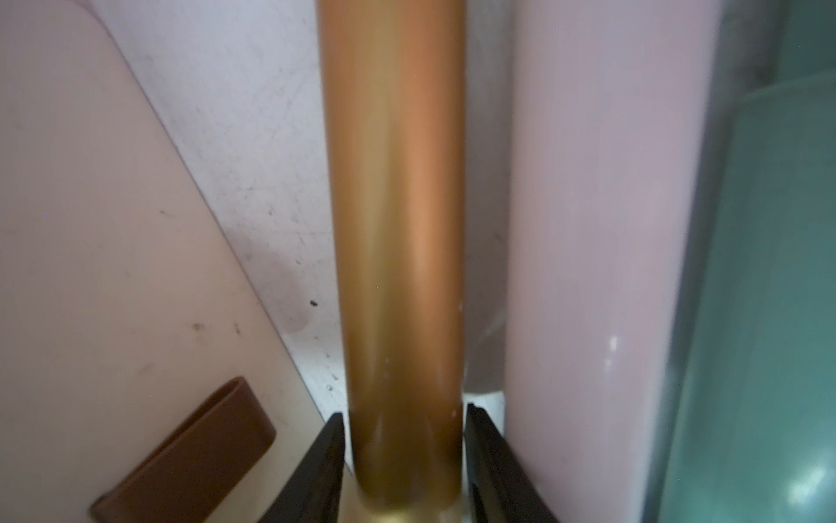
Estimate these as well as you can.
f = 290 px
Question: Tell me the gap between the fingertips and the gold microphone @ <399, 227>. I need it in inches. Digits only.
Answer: 2.6

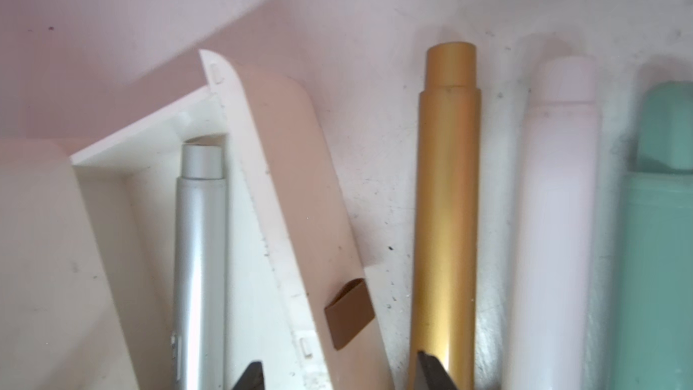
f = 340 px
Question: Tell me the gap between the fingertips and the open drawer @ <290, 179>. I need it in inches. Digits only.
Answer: 3.6

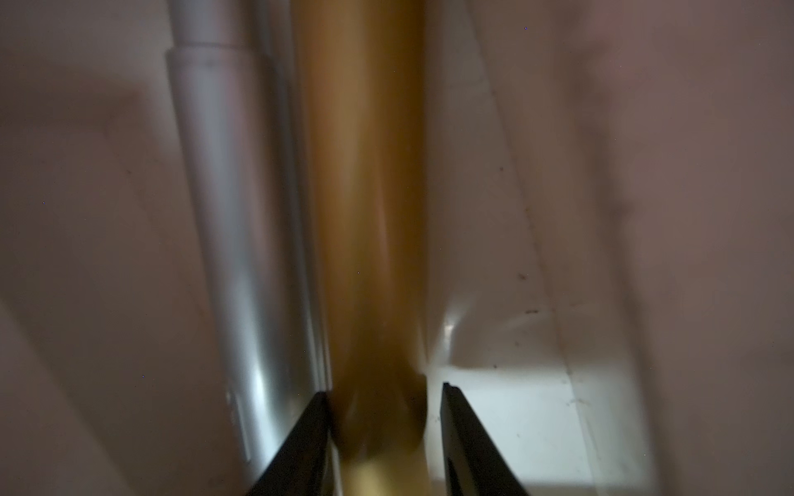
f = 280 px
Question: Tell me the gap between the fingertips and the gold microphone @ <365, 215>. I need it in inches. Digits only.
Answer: 2.5

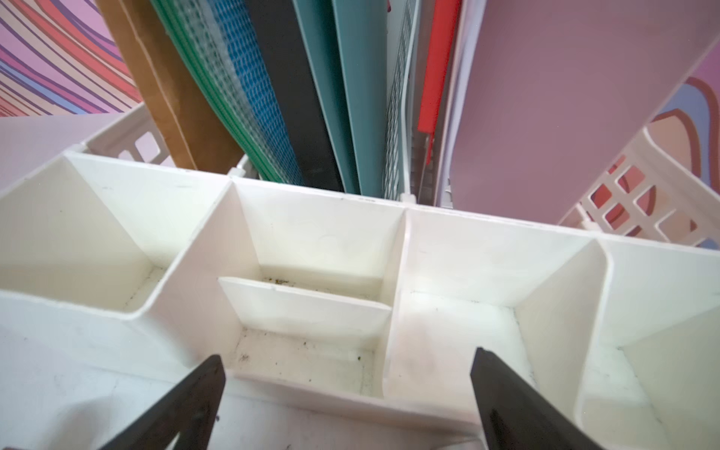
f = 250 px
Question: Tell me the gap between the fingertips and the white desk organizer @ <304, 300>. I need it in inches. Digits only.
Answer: 1.5

